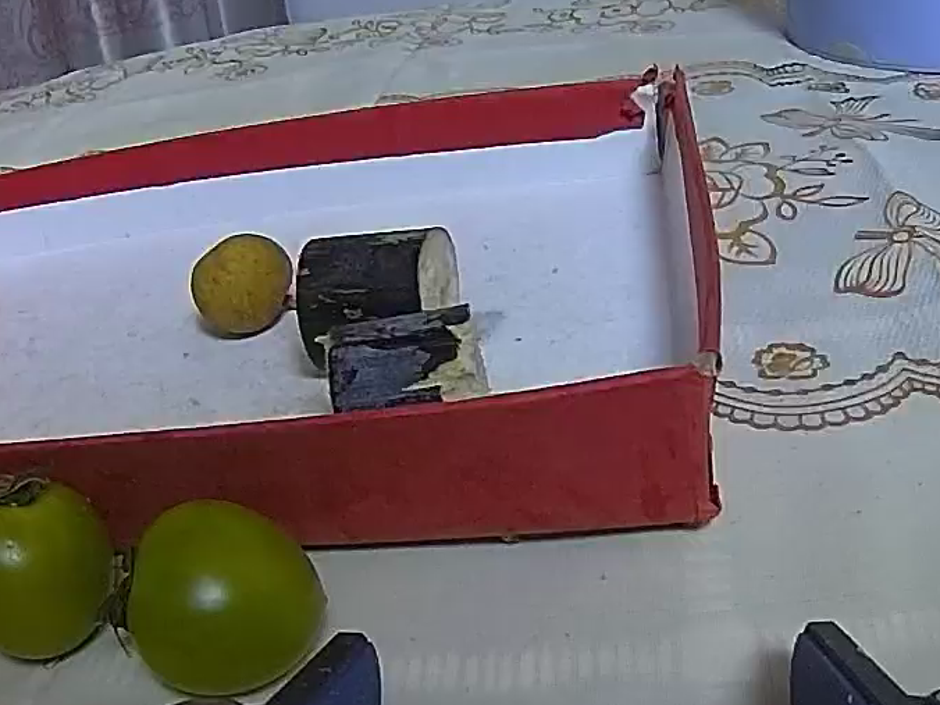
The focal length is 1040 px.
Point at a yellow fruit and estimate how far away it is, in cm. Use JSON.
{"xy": [237, 287], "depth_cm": 27.2}
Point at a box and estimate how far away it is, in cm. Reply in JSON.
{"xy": [569, 198], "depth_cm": 33.5}
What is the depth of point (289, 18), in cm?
134.8
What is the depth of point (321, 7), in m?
1.318
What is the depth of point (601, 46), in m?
0.522
